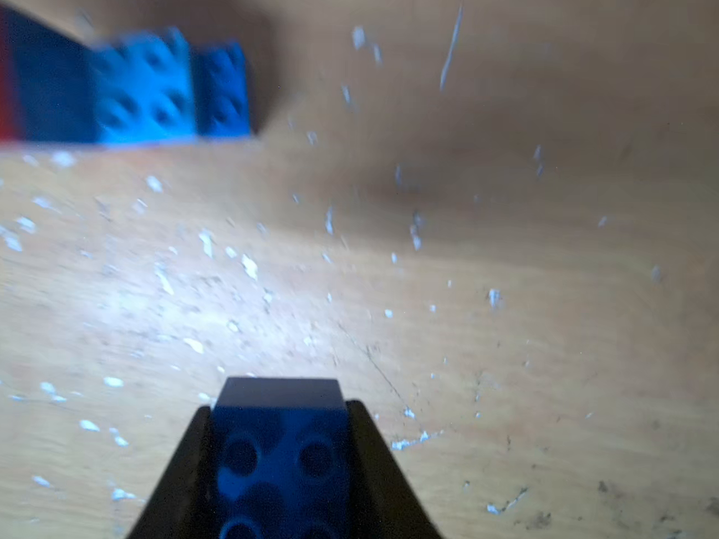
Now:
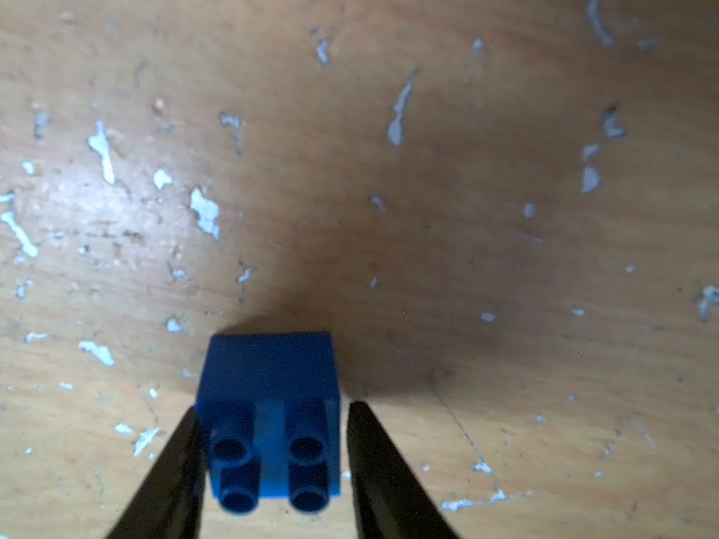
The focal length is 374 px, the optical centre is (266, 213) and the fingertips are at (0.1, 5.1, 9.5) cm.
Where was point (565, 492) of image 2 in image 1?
[463, 430]
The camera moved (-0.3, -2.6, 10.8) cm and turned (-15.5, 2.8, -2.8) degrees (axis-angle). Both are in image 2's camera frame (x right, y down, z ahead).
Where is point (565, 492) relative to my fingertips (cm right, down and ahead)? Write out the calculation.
Same point in image 1: (463, 430)
Lens distortion: small
Without the rotation = (463, 430) rotated by (15.5, -2.8, 2.8) degrees = (414, 315)
Parallax in y = 315 - 492 = -177 px
Pixels from centre = 315 - 213 = 102 px
Depth = (focal length * move down - pixels from centre * move ahead) / parallax = (374 * (-2.6) - 102 * 10.8) / (-177) = (-972.4 - 1101.6) / (-177) = -2074 / (-177) = 11.7 cm
Right of the camera: about 9.4 cm
Down from the camera: about 8.2 cm
Offset = (right, down, depth) - fingertips = (9.4, 8.2, 11.7) - (0.1, 5.1, 9.5) = (9.3, 3.1, 2.2) cm
Between the fingers? no
